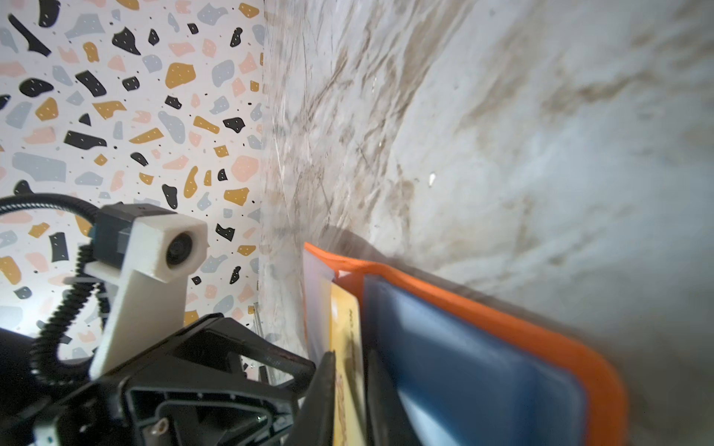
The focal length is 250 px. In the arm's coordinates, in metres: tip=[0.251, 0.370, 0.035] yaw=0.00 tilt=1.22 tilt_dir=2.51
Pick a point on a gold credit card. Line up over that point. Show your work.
Gold credit card: pixel (344, 328)
Where the gripper would land: (350, 363)
Error right in the image ~ -0.004 m
Error up in the image ~ 0.011 m
Image right, in the arm's axes = (cos(yaw), sin(yaw)) = (cos(0.00), sin(0.00)) = (1.000, 0.000)
Image up, in the arm's axes = (-sin(yaw), cos(yaw)) = (0.000, 1.000)
Move = error right * image right + error up * image up = -0.004 * (1.000, 0.000) + 0.011 * (0.000, 1.000) = (-0.004, 0.011) m
Goal = tip + move = (0.251, 0.370) + (-0.004, 0.011) = (0.247, 0.381) m
Length of the move = sqrt((-0.004)**2 + 0.011**2) = 0.012 m
Lined up to begin with (within 0.02 m)? 0.012 < 0.02, so yes
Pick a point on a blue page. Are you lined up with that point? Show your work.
Blue page: pixel (463, 367)
Where the gripper would land: (350, 363)
Error right in the image ~ 0.041 m
Error up in the image ~ 0.011 m
Image right, in the arm's axes = (cos(yaw), sin(yaw)) = (cos(0.00), sin(0.00)) = (1.000, 0.000)
Image up, in the arm's axes = (-sin(yaw), cos(yaw)) = (0.000, 1.000)
Move = error right * image right + error up * image up = 0.041 * (1.000, 0.000) + 0.011 * (0.000, 1.000) = (0.041, 0.011) m
Goal = tip + move = (0.251, 0.370) + (0.041, 0.011) = (0.292, 0.381) m
Length of the move = sqrt(0.041**2 + 0.011**2) = 0.042 m
Lined up (within 0.02 m)? 0.042 >= 0.02, so no
